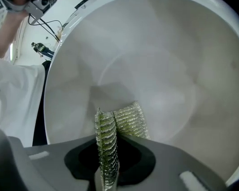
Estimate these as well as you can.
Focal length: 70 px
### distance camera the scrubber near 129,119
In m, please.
About 0.105 m

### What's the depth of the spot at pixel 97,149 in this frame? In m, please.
About 0.067 m

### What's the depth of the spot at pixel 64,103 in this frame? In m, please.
About 0.100 m

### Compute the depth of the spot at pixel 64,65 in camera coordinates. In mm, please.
About 96 mm

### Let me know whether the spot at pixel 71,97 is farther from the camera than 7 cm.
Yep

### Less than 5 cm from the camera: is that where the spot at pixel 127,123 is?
Nope

